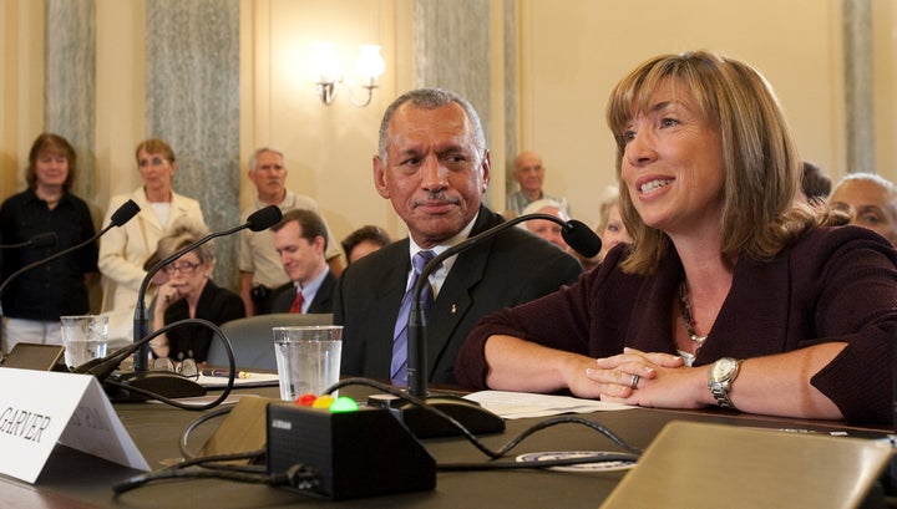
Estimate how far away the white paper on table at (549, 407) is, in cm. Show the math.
Edge pixels: (464, 396), (636, 408)
Actual size parallel to the image plane ~ 27.0 cm
Apparent size = sqrt((636 - 464)**2 + (408 - 396)**2) = 172 px
Focal length ~ 1150 px
Depth = focal length * actual size / apparent size = 1150 * 27.0 / 172 = 180.5 cm
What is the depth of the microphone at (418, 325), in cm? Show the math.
Edge pixels: (542, 213), (420, 438)
Actual size parallel to the image plane ~ 31.5 cm
Apparent size = sqrt((542 - 420)**2 + (438 - 213)**2) = 256 px
Depth = focal length * actual size / apparent size = 1150 * 31.5 / 256 = 141.5 cm
